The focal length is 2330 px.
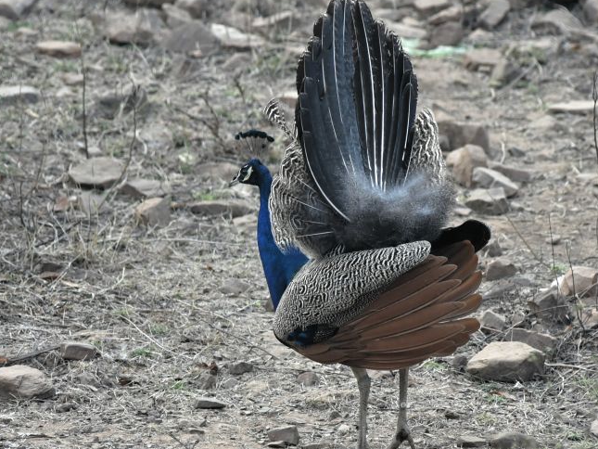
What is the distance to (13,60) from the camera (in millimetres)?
16811

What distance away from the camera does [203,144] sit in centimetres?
1480

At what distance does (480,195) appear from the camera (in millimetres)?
13345

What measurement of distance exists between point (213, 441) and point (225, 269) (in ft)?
10.9

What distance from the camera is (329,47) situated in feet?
30.0

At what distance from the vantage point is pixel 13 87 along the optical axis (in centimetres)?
1583

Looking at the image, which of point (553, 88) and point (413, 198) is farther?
point (553, 88)

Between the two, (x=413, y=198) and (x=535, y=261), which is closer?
(x=413, y=198)

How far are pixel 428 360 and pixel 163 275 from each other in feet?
7.00

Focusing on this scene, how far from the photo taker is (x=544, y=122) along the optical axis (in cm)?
1567

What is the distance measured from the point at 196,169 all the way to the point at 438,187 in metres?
5.31

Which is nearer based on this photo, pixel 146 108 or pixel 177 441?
pixel 177 441

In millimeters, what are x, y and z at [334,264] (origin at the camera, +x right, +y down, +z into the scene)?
(131, 149, 8647)

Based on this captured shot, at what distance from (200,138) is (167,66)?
6.98 feet

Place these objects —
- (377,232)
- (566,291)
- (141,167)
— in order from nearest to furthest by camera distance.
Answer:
(377,232) → (566,291) → (141,167)

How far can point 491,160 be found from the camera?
14627 mm

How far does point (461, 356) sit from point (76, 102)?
592cm

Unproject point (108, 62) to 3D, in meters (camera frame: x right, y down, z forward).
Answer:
(-1.39, -1.18, 16.98)

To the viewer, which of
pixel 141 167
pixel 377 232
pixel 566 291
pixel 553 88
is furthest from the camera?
pixel 553 88

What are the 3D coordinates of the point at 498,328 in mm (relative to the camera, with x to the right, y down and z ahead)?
(900, 471, 10520)

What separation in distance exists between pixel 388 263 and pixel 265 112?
1.94m

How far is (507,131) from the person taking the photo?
15.6m

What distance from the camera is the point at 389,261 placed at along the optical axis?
8278 mm
